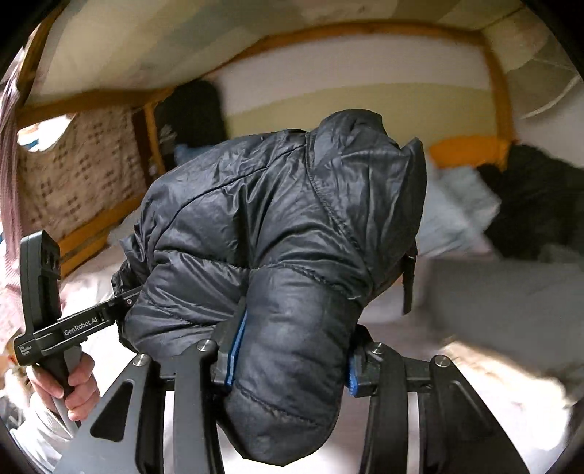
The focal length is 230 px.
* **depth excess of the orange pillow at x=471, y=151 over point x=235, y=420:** 0.57m.
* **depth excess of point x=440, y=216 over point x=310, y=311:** 0.42m.
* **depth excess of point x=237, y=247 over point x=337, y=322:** 0.03m.
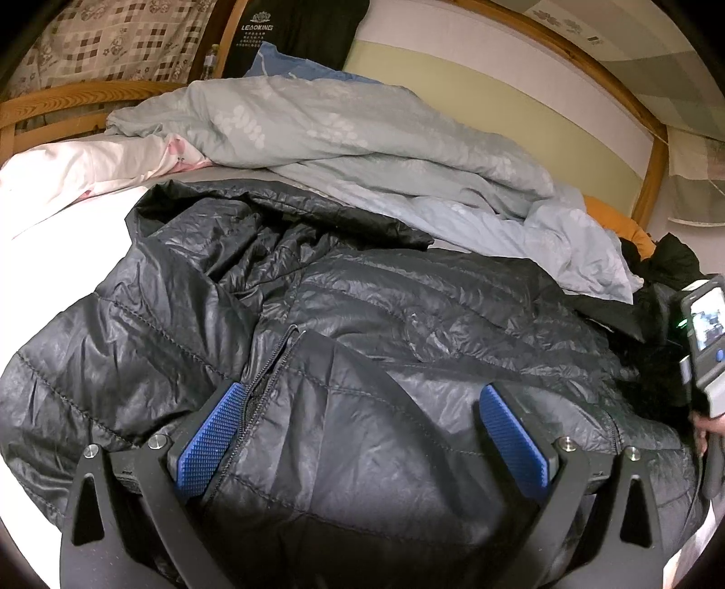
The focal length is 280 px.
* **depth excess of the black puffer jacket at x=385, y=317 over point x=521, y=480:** 0.12m.
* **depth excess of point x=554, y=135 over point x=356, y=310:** 0.58m.
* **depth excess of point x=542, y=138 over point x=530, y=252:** 0.32m.
